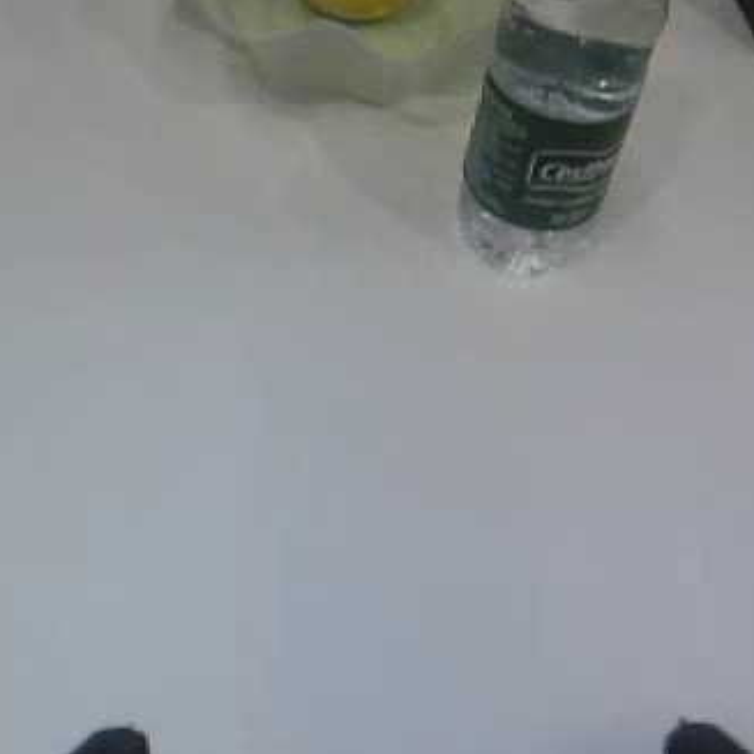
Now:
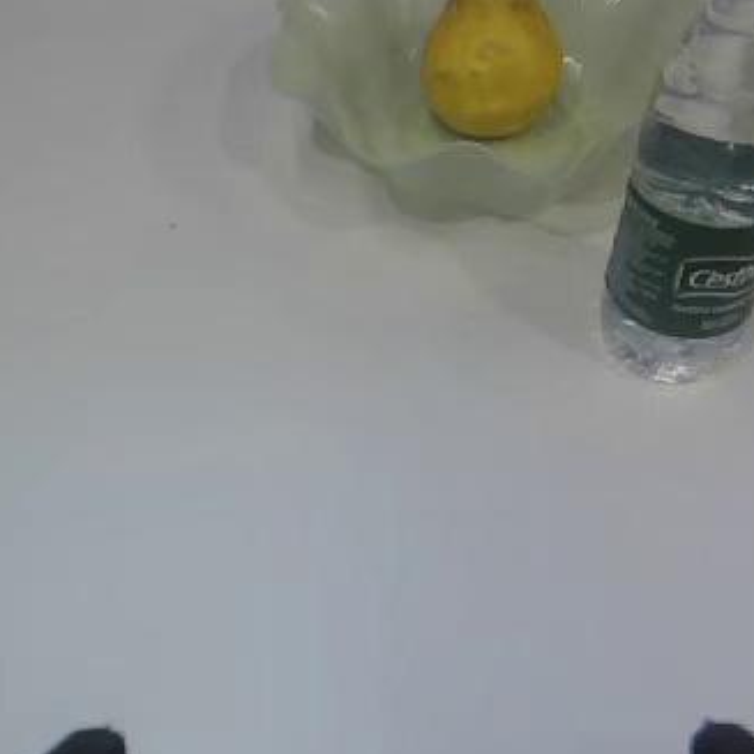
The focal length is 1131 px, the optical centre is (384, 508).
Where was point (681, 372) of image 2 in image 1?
[533, 264]
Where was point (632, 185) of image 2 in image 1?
[490, 76]
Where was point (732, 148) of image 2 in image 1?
[583, 43]
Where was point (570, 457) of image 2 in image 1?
[423, 344]
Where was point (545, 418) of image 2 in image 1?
[401, 305]
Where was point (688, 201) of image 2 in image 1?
[543, 95]
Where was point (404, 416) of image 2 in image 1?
[263, 297]
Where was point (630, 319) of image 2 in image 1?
[486, 210]
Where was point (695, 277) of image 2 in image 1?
[546, 170]
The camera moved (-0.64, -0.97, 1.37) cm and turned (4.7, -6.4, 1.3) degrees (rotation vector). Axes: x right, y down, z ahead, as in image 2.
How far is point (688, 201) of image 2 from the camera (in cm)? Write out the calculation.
In image 1: (543, 95)
Lens distortion: small
Corrected for the turn = (543, 95) rotated by (-4.7, 6.4, -1.3) degrees = (660, 185)
Disparity in x = 660 - 688 = -28 px
Pixels from centre = 660 - 384 = 276 px
Depth = (focal length × move right - pixels from centre × move ahead) / disparity = (1131 × (-0.64) - 276 × 1.37) / (-28) = (-723.84 - 378.12) / (-28) = -1101.96 / (-28) = 39.4 cm
